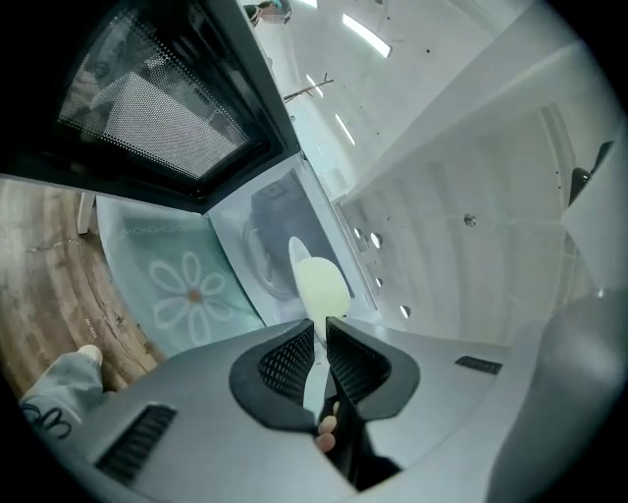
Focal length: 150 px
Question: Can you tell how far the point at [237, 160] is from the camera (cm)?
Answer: 20.1cm.

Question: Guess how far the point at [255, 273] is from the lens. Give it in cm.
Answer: 30.9cm.

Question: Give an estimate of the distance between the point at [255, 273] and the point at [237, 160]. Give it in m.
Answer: 0.224m.

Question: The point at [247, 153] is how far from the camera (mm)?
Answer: 196mm.

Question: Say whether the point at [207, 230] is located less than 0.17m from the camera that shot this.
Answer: No.

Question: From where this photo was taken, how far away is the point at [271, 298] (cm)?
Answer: 32.3cm.

